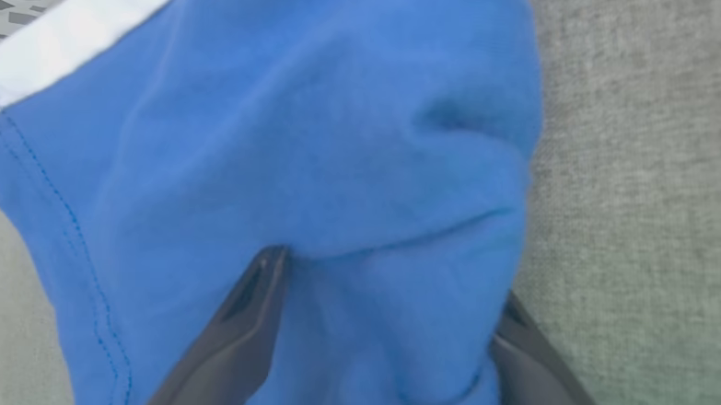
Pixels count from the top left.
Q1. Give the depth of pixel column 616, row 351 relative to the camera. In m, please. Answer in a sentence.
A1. Along the camera's viewing axis, pixel column 616, row 351 is 0.089 metres out.

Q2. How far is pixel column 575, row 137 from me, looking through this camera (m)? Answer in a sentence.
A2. In this image, the depth of pixel column 575, row 137 is roughly 0.097 metres.

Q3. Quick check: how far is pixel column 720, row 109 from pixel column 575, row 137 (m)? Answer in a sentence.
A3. The distance separating pixel column 720, row 109 and pixel column 575, row 137 is roughly 0.025 metres.

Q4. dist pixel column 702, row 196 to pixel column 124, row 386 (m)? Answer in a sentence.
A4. Between pixel column 702, row 196 and pixel column 124, row 386, the distance is 0.154 metres.

